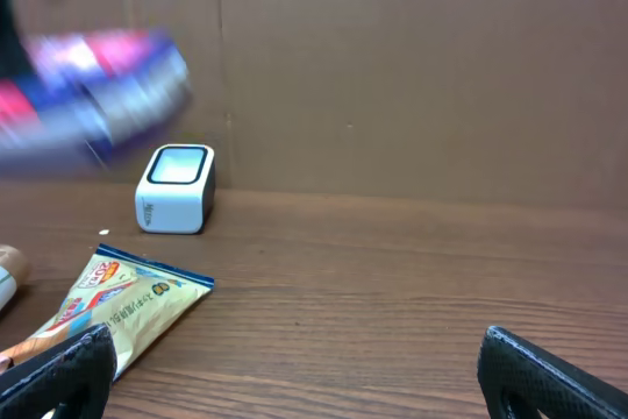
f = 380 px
**Question:** In the camera image, does the white scanner fail to be on the gripper's right?
**Answer:** Yes

**Question:** Suppose scene points in front of the lens get negative z values. Which object's z is the minimum of the two, the packet located at x=54, y=82 or the white scanner?
**Answer:** The white scanner

**Question:** If this image were spun half a turn, would the gripper appear left of the white scanner?
**Answer:** Yes

**Question:** For a time-of-flight sensor at the lens, would the packet located at x=54, y=82 or the white scanner return its echo earlier? Answer the white scanner or the packet located at x=54, y=82.
**Answer:** The packet

